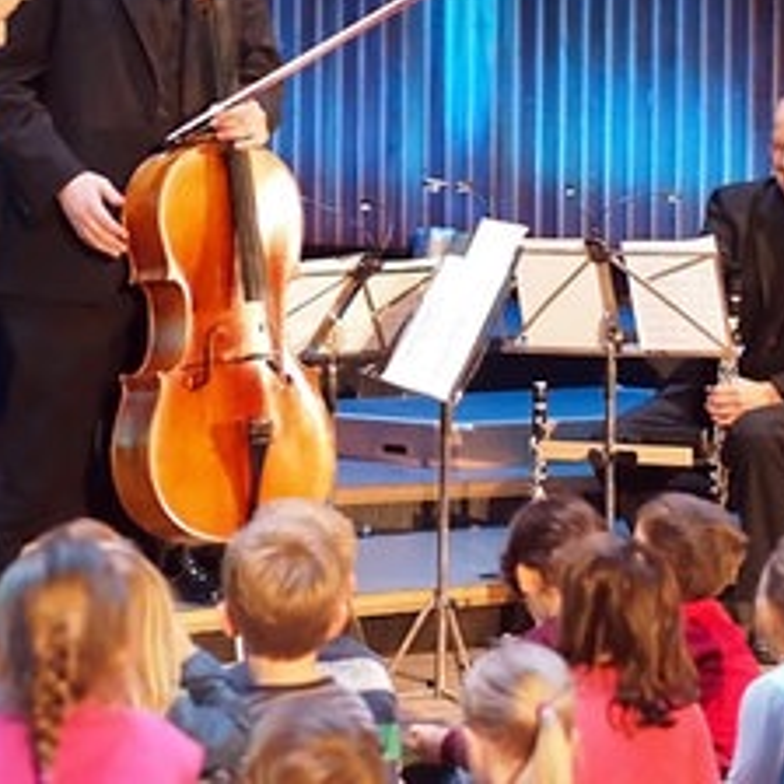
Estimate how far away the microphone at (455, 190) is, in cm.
1239.8
